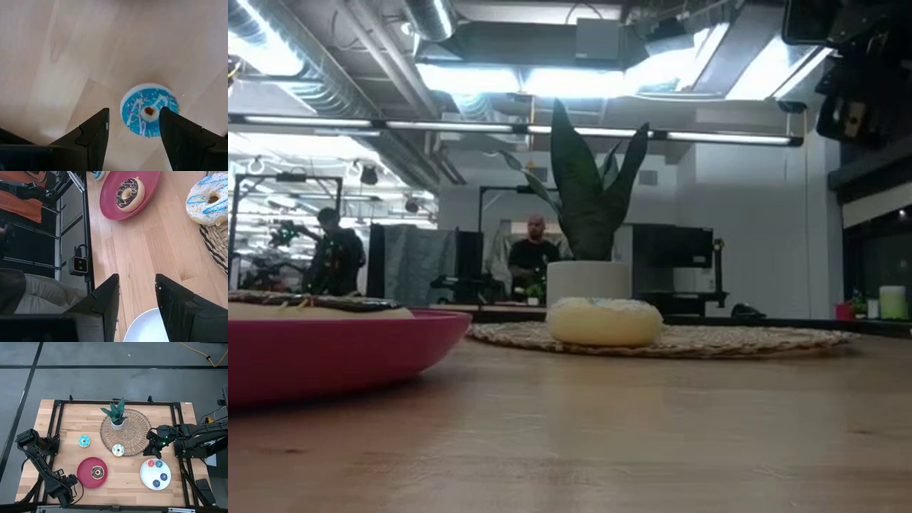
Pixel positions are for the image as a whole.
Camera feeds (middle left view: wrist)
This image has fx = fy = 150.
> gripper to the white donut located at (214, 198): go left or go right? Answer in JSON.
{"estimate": "right"}
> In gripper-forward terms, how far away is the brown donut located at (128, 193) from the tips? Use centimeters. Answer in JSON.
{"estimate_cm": 31.5}
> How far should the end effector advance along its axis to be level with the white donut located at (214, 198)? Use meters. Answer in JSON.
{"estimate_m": 0.166}
